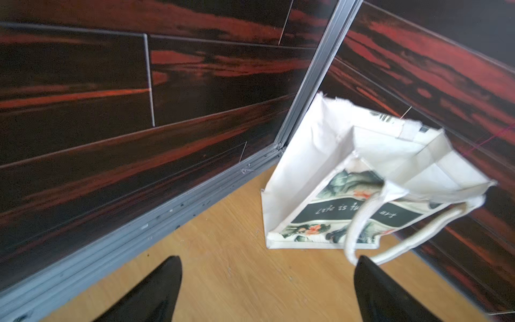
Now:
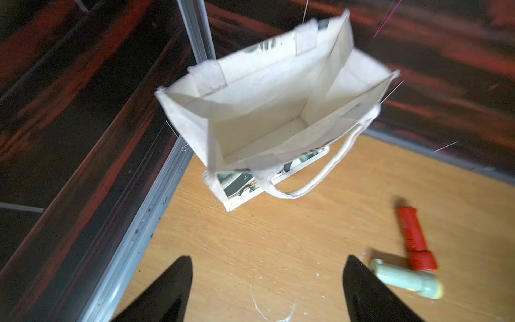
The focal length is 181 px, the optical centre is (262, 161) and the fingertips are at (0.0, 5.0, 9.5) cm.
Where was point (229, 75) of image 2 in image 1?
[354, 120]
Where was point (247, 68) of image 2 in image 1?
[365, 124]
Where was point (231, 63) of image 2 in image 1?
[359, 113]
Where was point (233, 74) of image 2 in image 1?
[356, 121]
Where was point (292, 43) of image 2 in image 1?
[400, 128]
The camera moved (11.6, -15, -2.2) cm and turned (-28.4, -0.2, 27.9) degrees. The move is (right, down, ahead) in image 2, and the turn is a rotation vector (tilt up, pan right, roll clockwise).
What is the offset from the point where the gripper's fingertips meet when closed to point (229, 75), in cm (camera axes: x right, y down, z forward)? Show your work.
In image 1: (354, 120)
Lens distortion: small
Corrected for the turn = (354, 120) rotated by (28.4, 0.2, -27.9) degrees = (321, -56)
Shift in y = -56 - 75 = -131 px
Pixels from centre = -56 - 161 = -217 px
Depth = (focal length × move down - pixels from centre × move ahead) / shift = (181 × (-15) - (-217) × (-2.2)) / (-131) = (-2715 - 477.4) / (-131) = -3192.4 / (-131) = 24.4 cm
Right of the camera ≈ -4.5 cm
Down from the camera ≈ -10.9 cm
Offset = (right, down, depth) - fingertips = (-4.5, -10.9, 24.4) - (0.0, 5.0, 9.5) = (-4.5, -15.9, 14.9) cm
Between the fingers? no
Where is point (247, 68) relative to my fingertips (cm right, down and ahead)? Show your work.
In image 1: (365, 124)
Lens distortion: small
Corrected for the turn = (365, 124) rotated by (28.4, 0.2, -27.9) degrees = (337, -57)
Shift in y = -57 - 68 = -125 px
Pixels from centre = -57 - 161 = -218 px
Depth = (focal length × move down - pixels from centre × move ahead) / shift = (181 × (-15) - (-218) × (-2.2)) / (-125) = (-2715 - 479.6) / (-125) = -3194.6 / (-125) = 25.6 cm
Right of the camera ≈ -2.1 cm
Down from the camera ≈ -12.4 cm
Offset = (right, down, depth) - fingertips = (-2.1, -12.4, 25.6) - (0.0, 5.0, 9.5) = (-2.1, -17.4, 16.1) cm
Between the fingers? no
